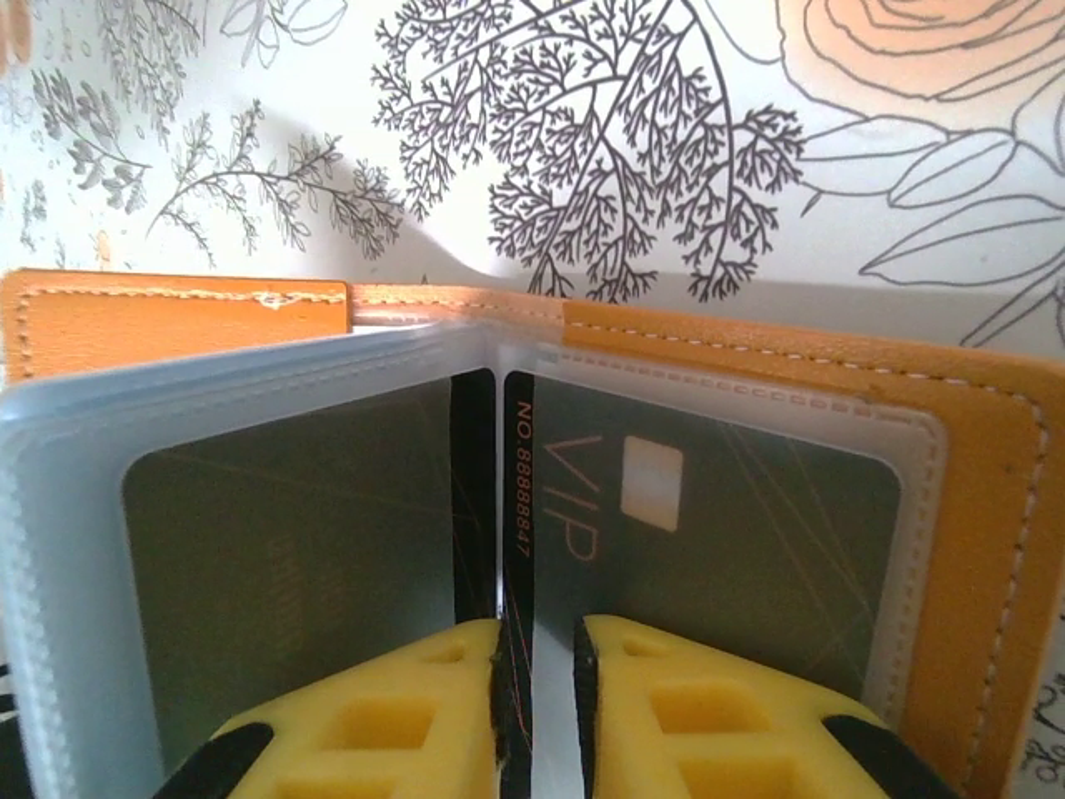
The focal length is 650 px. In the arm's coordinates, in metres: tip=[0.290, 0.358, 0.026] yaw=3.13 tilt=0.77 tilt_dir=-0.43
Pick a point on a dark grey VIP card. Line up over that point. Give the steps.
Dark grey VIP card: pixel (714, 548)
Spot straight below the gripper: (564, 635)
Error right in the image ≈ 0.025 m
Error up in the image ≈ 0.020 m
Image right, in the arm's axes = (cos(yaw), sin(yaw)) = (cos(3.13), sin(3.13)) = (-1.000, 0.012)
Image up, in the arm's axes = (-sin(yaw), cos(yaw)) = (-0.012, -1.000)
Move = error right × image right + error up × image up = 0.025 × (-1.000, 0.012) + 0.020 × (-0.012, -1.000) = (-0.025, -0.020) m
New position = tip + move = (0.290, 0.358) + (-0.025, -0.020) = (0.265, 0.338) m
Length of the move = √((-0.025)² + (-0.020)²) = 0.032 m
Lined up before the move (within 0.02 m)? 0.032 ≥ 0.02, so no
